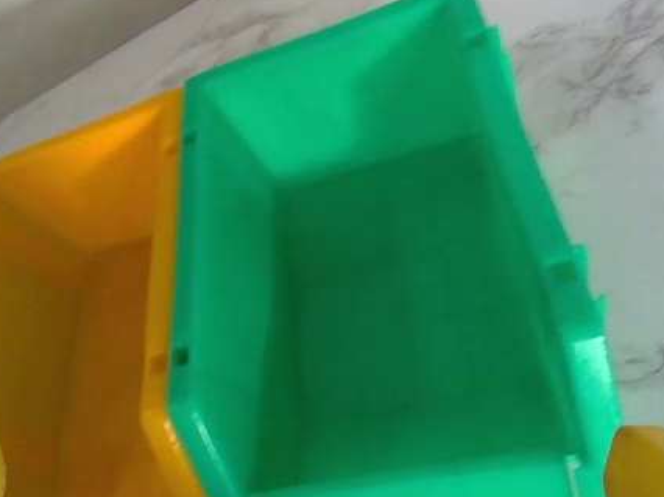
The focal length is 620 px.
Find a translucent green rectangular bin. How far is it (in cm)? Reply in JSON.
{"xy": [392, 388], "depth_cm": 23.7}
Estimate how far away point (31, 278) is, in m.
0.30
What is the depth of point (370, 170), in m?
0.29
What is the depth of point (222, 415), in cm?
19.0
